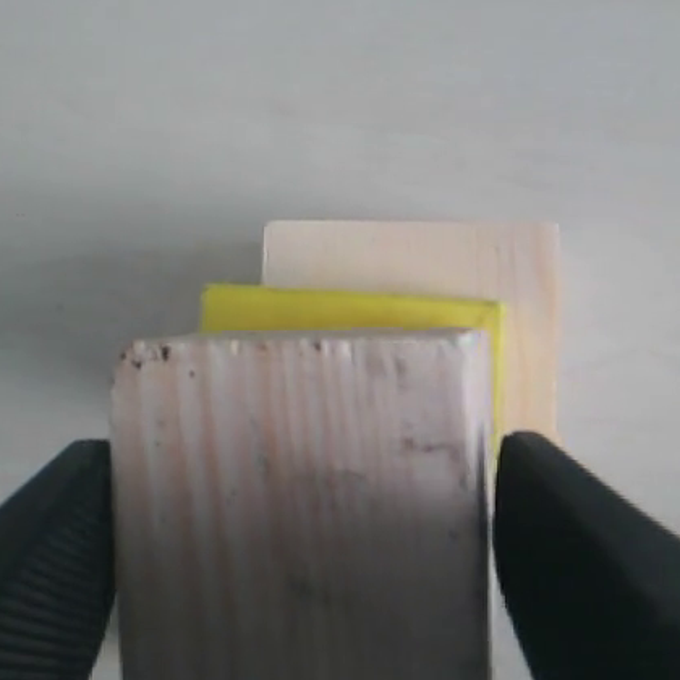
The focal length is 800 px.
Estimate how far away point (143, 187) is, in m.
0.330
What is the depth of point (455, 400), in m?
0.102
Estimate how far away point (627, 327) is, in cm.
27.3
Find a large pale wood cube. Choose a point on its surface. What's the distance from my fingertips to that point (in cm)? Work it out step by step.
Where the fingertips would meet: at (306, 497), depth ≈ 12.0 cm
Large pale wood cube: at (301, 491), depth ≈ 10.3 cm
Ahead = object depth - fingertip depth = 10.3 - 12.0 = -1.7 cm
Right of the fingertips ≈ -0.1 cm
Down from the fingertips ≈ -0.6 cm
Straight-line distance = sqrt(ahead^2 + right^2 + down^2) = sqrt((-1.7)^2 + (-0.1)^2 + (-0.6)^2) = 1.8 cm
